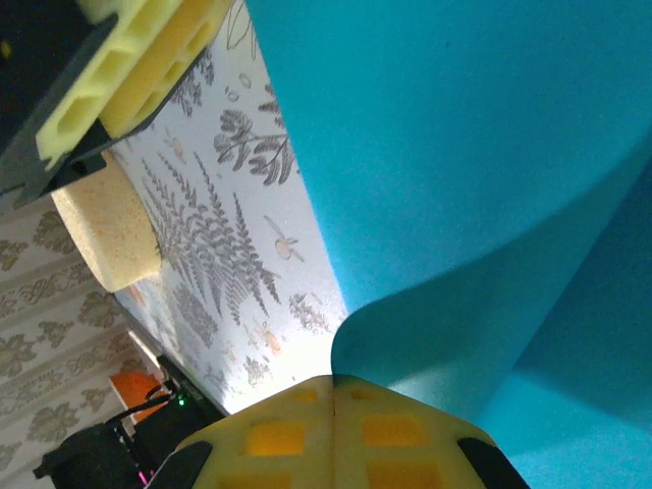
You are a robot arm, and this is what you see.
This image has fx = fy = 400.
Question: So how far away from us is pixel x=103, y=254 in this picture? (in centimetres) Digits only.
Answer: 24.7

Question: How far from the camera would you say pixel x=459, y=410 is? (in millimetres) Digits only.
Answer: 107

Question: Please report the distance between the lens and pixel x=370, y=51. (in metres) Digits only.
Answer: 0.081

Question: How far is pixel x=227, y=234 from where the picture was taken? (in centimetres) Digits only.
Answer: 17.8

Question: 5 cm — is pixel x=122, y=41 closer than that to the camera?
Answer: No.

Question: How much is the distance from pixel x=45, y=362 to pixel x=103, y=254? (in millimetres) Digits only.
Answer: 486

